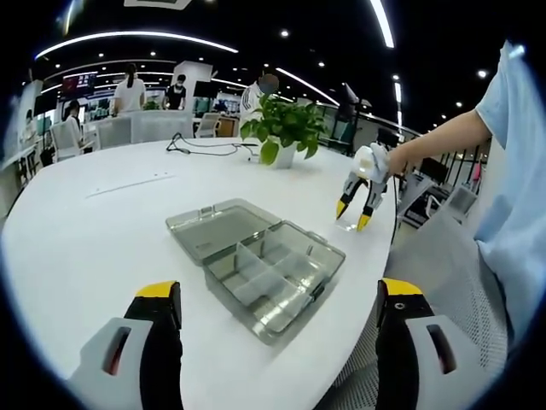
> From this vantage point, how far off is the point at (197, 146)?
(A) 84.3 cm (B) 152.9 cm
A
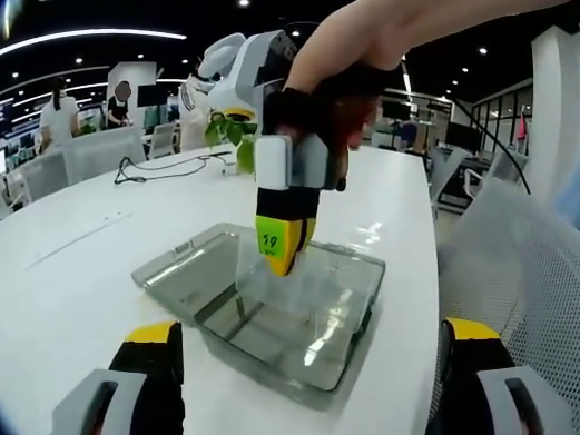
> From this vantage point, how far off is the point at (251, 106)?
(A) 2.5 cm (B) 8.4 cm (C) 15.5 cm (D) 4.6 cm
C
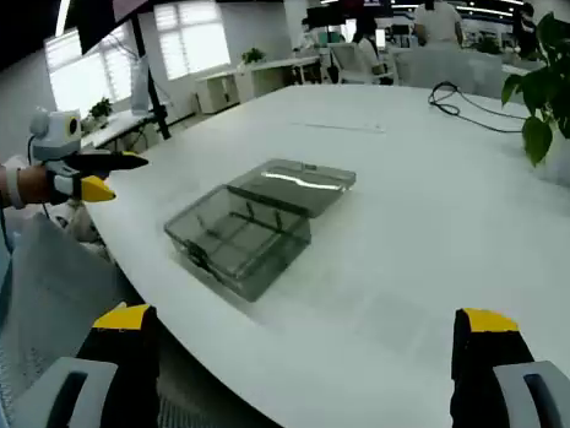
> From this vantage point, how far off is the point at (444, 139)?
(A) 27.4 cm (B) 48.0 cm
B
